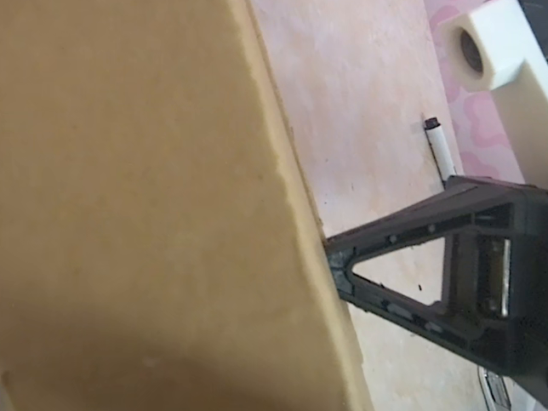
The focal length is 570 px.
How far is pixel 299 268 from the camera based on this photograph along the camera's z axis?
3.03 inches

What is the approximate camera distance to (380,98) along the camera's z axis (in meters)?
0.544

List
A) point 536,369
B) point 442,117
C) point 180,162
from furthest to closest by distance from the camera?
point 442,117 > point 536,369 > point 180,162

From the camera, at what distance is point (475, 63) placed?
9.34 inches

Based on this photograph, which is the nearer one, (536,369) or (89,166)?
(89,166)

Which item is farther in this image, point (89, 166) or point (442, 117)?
point (442, 117)

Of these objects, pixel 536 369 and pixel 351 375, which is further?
pixel 536 369

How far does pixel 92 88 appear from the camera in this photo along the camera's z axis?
0.235 feet

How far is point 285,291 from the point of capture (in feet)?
0.255

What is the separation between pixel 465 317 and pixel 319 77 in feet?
0.800

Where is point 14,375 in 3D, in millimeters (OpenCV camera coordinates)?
(-39, 23, 85)

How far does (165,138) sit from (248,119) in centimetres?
1.1

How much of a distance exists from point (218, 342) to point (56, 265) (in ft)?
0.080

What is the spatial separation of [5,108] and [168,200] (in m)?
0.025

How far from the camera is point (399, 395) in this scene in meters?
0.449

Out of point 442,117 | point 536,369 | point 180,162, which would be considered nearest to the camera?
point 180,162

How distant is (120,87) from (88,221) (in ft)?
0.059

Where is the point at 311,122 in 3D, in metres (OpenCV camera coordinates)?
(0.025, -0.058, 0.417)

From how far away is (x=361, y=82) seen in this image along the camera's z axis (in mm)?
508

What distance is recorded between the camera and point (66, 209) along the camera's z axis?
0.077 meters

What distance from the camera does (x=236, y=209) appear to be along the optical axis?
2.96 inches

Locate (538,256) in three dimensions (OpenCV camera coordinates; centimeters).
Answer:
(9.8, 1.6, 22.8)
